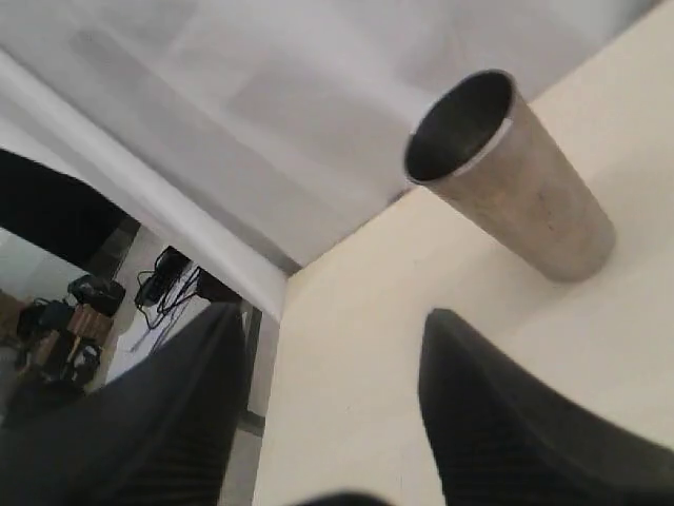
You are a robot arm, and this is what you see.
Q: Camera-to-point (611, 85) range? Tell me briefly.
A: Approximately 18.7 inches.
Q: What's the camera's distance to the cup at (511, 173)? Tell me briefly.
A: Around 11.8 inches.
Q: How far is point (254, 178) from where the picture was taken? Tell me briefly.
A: Close to 23.4 inches.
